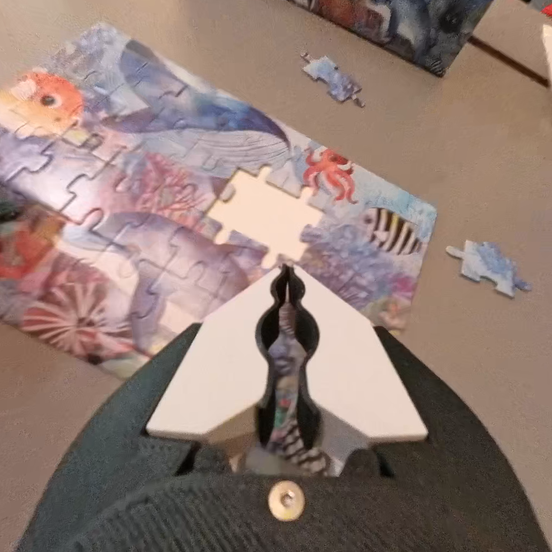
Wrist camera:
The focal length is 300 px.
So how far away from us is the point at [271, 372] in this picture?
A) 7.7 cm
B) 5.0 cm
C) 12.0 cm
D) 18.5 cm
A) 7.7 cm

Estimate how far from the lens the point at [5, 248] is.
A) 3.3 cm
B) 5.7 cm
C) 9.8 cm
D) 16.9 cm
D) 16.9 cm

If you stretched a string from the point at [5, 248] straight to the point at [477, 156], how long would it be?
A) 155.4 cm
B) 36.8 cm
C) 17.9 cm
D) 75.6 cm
B) 36.8 cm

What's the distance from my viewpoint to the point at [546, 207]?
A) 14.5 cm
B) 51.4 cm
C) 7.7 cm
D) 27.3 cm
D) 27.3 cm

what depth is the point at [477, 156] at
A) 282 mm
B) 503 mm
A) 282 mm

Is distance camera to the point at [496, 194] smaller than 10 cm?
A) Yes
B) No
B) No

